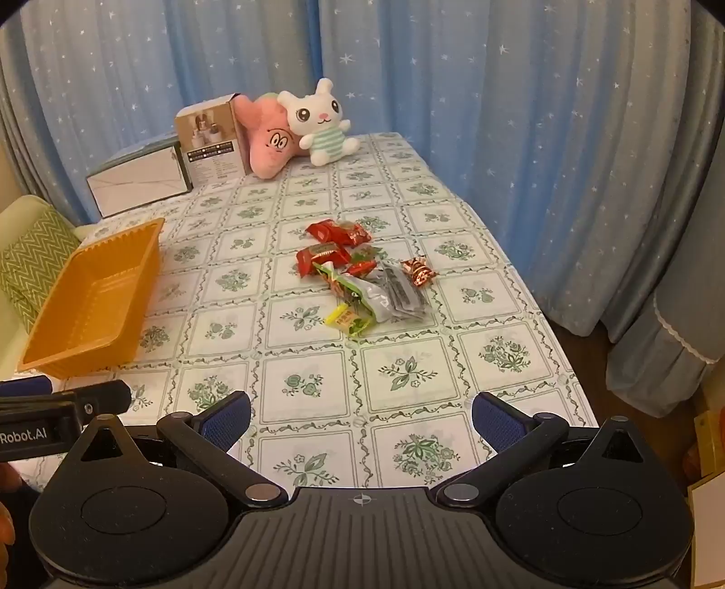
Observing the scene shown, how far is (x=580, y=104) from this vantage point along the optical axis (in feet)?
2.245

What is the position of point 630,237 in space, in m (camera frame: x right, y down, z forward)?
(0.894, -0.254, 0.842)

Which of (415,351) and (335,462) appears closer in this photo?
(335,462)

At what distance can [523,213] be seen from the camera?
0.992 metres

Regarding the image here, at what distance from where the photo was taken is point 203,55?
694 millimetres

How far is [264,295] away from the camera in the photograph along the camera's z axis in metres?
0.417

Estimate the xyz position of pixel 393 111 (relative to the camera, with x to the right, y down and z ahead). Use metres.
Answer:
(0.088, -0.552, 0.806)

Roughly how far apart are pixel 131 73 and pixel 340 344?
3.708 ft

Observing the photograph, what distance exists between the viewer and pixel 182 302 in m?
0.425

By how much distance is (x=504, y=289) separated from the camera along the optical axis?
1.279ft

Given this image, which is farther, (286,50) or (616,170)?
(616,170)

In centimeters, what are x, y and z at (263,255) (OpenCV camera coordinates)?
(-14.3, -8.6, 47.6)

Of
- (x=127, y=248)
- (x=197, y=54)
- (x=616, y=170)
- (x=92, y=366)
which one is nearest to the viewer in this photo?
(x=92, y=366)

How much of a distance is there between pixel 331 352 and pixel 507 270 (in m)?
0.250

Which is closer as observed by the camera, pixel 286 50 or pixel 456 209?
pixel 456 209

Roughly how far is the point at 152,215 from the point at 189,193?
0.102 meters

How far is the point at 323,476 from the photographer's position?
0.852 feet

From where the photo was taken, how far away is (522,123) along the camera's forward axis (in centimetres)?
74.4

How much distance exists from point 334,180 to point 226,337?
38.9cm

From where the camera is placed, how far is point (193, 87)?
80.5 cm

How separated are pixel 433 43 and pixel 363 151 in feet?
1.241

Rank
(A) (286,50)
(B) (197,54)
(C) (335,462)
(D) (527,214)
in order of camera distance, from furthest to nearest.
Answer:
1. (D) (527,214)
2. (B) (197,54)
3. (A) (286,50)
4. (C) (335,462)

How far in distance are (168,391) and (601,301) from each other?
1.353 metres
